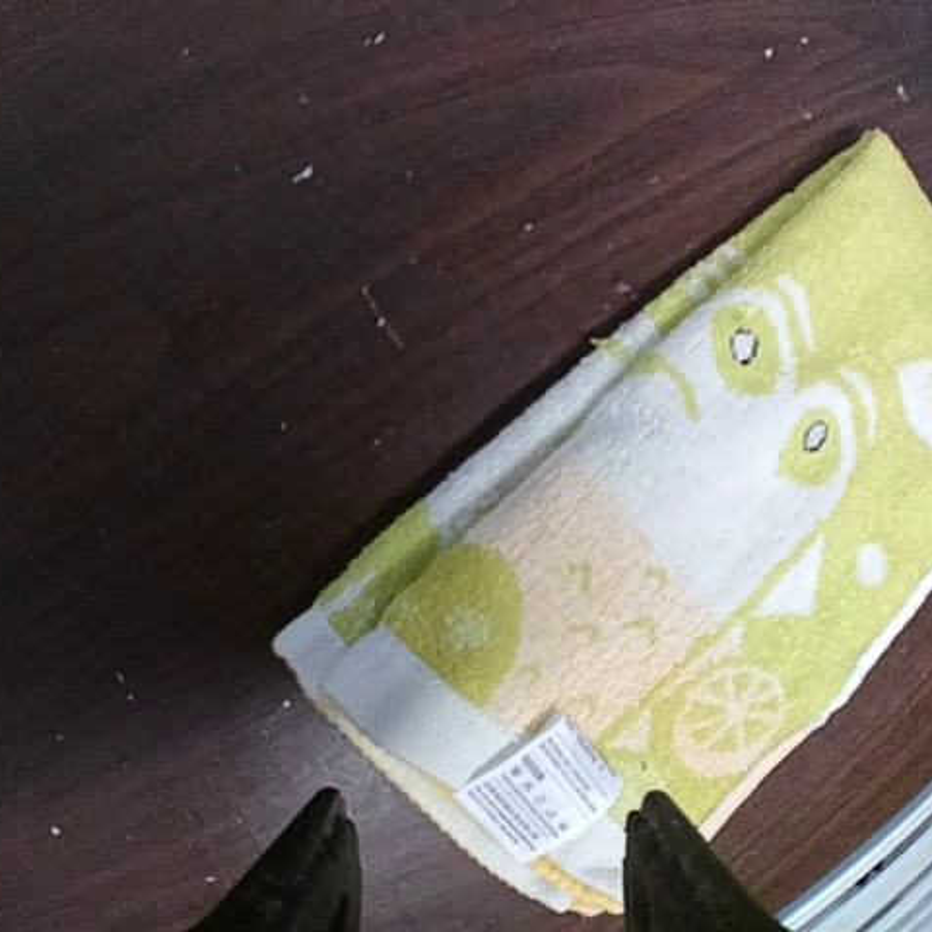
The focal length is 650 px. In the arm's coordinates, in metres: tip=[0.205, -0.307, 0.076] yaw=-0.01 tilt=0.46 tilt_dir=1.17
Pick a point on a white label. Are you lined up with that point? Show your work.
White label: pixel (548, 791)
Where the gripper would land: (448, 714)
Offset right in the picture ≈ 0.025 m
Offset up in the picture ≈ -0.023 m
Picture right, in the arm's axes = (cos(yaw), sin(yaw)) = (cos(-0.01), sin(-0.01)) = (1.000, -0.010)
Picture up, in the arm's axes = (-sin(yaw), cos(yaw)) = (0.010, 1.000)
Move = offset right × picture right + offset up × picture up = 0.025 × (1.000, -0.010) + (-0.023) × (0.010, 1.000) = (0.025, -0.023) m
Target = tip + move = (0.205, -0.307) + (0.025, -0.023) = (0.230, -0.330) m
Distance to move = √(0.025² + (-0.023)²) = 0.034 m
Lined up (within 0.02 m)? 0.034 ≥ 0.02, so no
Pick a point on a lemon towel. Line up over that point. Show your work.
Lemon towel: pixel (676, 562)
Where the gripper would land: (448, 714)
Offset right in the picture ≈ 0.058 m
Offset up in the picture ≈ 0.035 m
Picture right, in the arm's axes = (cos(yaw), sin(yaw)) = (cos(-0.01), sin(-0.01)) = (1.000, -0.010)
Picture up, in the arm's axes = (-sin(yaw), cos(yaw)) = (0.010, 1.000)
Move = offset right × picture right + offset up × picture up = 0.058 × (1.000, -0.010) + 0.035 × (0.010, 1.000) = (0.058, 0.034) m
Target = tip + move = (0.205, -0.307) + (0.058, 0.034) = (0.263, -0.273) m
Distance to move = √(0.058² + 0.034²) = 0.067 m
Already lined up (within 0.02 m)? 0.067 ≥ 0.02, so no
